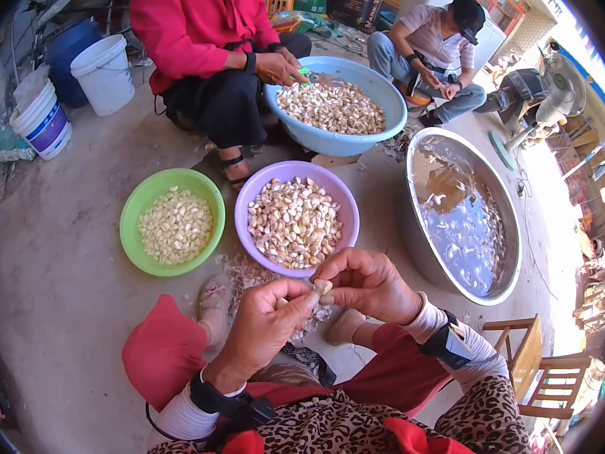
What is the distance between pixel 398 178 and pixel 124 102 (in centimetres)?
140.8

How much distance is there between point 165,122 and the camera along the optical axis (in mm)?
847

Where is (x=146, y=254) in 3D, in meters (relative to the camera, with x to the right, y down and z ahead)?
(-0.469, 0.084, 0.581)

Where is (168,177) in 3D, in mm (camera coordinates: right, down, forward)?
(-443, -168, 663)

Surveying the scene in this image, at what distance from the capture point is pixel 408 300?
0.232 metres

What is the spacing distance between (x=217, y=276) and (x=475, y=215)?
993 millimetres

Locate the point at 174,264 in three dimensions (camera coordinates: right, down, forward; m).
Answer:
(-0.378, 0.112, 0.606)

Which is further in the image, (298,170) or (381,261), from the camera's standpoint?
(298,170)

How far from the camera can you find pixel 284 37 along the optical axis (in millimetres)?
602

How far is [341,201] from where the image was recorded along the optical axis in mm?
743

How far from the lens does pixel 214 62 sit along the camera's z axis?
36.2cm

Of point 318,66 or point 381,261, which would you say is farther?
point 318,66

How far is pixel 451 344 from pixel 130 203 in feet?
2.692

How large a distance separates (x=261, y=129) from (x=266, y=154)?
0.360m

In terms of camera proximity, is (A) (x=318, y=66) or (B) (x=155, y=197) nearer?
(B) (x=155, y=197)

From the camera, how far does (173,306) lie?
390 mm

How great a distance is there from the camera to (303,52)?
2.254 ft

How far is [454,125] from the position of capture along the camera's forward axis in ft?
3.919

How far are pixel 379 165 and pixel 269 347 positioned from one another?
3.015 feet

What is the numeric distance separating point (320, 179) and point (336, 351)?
0.562 m

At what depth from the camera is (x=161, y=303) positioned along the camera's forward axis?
1.164 ft
